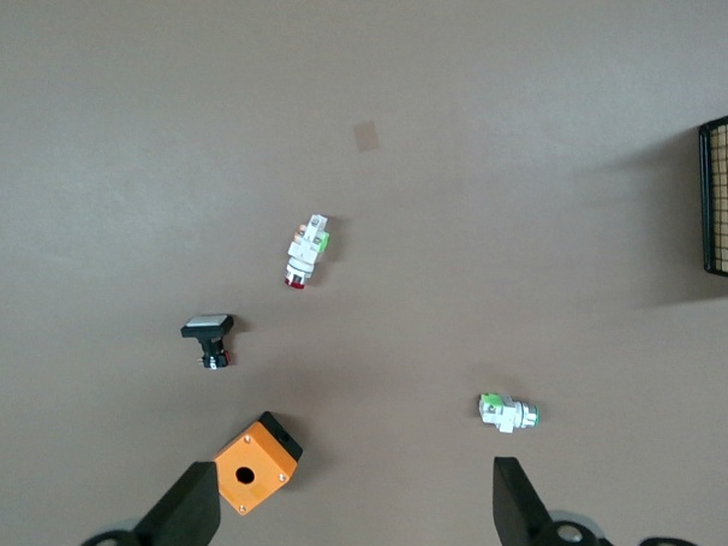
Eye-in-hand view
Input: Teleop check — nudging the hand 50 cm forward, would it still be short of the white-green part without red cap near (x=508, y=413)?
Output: no
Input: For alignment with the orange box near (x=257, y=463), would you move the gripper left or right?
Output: left
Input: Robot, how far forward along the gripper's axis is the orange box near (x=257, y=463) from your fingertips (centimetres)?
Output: approximately 33.8 cm
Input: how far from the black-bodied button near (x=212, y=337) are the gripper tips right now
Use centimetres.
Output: approximately 40.6 cm
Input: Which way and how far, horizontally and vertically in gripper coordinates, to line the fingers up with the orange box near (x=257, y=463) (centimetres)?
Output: 13.5 cm left, 15.6 cm down
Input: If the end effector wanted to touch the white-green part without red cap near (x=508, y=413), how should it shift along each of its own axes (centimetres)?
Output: 14.2 cm right, 9.9 cm down, 34.0 cm forward
